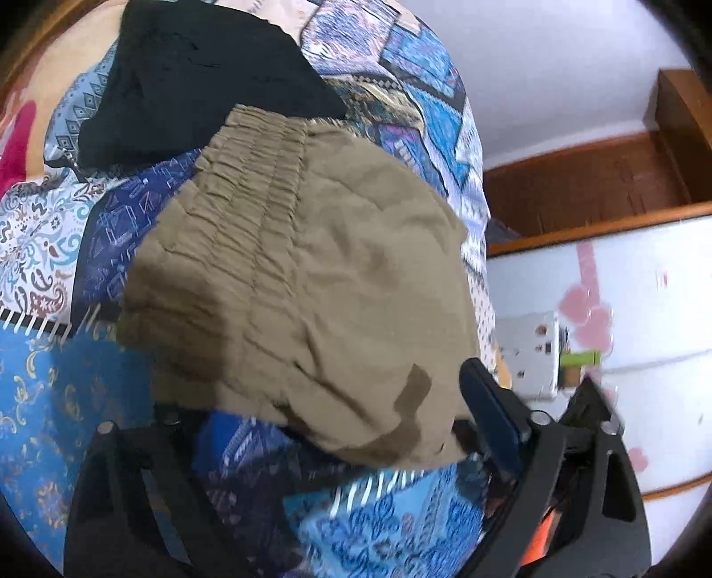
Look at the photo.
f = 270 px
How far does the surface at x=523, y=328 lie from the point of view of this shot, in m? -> 1.011 m.
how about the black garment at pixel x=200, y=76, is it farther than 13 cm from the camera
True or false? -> True.
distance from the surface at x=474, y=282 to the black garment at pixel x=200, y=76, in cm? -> 53.5 cm.
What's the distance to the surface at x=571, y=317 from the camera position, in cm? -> 110.1 cm.
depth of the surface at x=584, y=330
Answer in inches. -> 40.9 in.
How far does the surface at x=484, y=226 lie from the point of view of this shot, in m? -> 0.567 m.
